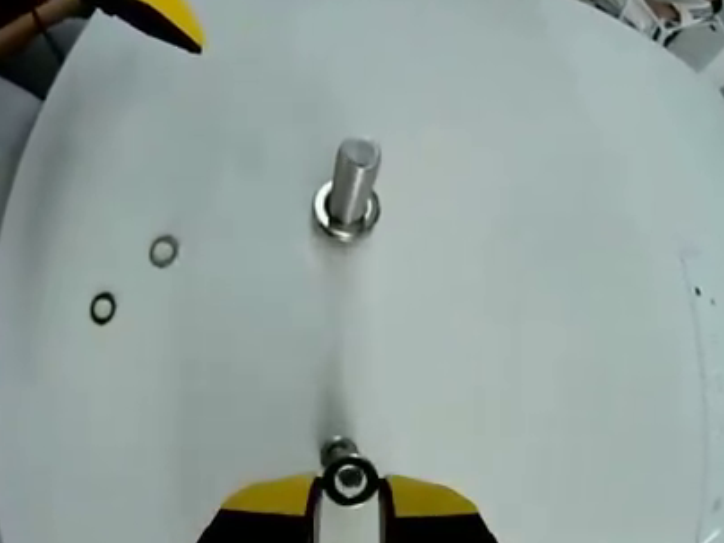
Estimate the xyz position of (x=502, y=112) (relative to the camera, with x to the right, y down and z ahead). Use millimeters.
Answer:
(113, -129, 271)

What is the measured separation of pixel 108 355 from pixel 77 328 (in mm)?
27

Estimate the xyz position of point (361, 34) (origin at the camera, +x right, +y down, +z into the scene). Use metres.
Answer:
(0.003, -0.201, 0.277)

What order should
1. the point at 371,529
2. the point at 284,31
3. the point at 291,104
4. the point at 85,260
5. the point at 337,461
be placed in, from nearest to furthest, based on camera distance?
the point at 337,461 → the point at 371,529 → the point at 85,260 → the point at 291,104 → the point at 284,31

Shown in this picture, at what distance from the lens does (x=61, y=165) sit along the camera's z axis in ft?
0.657

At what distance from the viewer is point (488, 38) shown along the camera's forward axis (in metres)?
0.309

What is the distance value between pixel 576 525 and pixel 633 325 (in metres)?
0.148

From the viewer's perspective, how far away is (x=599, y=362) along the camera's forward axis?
214 mm

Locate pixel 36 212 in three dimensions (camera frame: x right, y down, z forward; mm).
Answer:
(-218, -48, 187)

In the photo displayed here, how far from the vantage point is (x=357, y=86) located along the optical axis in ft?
0.830

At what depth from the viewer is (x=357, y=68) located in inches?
10.25

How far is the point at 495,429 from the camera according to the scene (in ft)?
0.622

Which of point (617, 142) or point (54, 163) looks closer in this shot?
point (54, 163)

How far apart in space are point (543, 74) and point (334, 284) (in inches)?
11.74

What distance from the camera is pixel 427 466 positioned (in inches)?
6.98

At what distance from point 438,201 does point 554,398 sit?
141 millimetres

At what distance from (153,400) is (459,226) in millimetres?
200

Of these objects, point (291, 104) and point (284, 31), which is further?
point (284, 31)

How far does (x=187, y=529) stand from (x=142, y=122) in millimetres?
257

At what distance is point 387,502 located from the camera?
87 millimetres

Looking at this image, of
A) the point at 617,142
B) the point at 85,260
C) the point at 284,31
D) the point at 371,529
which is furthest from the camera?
the point at 617,142

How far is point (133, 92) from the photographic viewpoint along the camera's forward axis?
0.747 feet

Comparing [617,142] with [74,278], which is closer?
[74,278]
